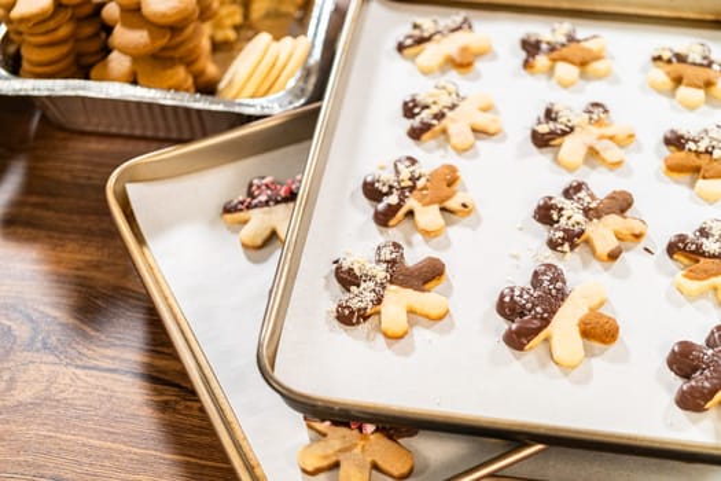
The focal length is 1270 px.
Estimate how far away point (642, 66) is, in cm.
84.6
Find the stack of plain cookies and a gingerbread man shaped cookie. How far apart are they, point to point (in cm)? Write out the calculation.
Stack of plain cookies: pixel (264, 66), depth: about 89.1 cm
Gingerbread man shaped cookie: pixel (555, 315), depth: about 70.3 cm
Difference across the image: about 24.0 cm
Depth difference = 89.1 - 70.3 = 18.8 cm
Straight-line distance = sqrt(difference across the image^2 + depth difference^2) = sqrt(24.0^2 + 18.8^2) = 30.5 cm
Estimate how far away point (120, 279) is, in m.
0.81
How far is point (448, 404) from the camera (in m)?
0.68
